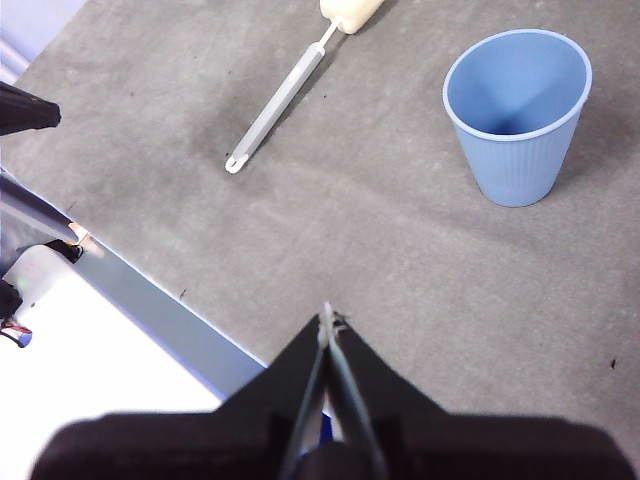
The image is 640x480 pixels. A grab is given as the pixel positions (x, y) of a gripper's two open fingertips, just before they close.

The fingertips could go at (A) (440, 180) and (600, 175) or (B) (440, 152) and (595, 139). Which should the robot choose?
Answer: B

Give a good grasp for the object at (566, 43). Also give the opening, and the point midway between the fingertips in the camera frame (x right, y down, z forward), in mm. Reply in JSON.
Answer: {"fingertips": [[442, 118], [593, 105]], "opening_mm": 90, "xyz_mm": [120, -82, 293]}

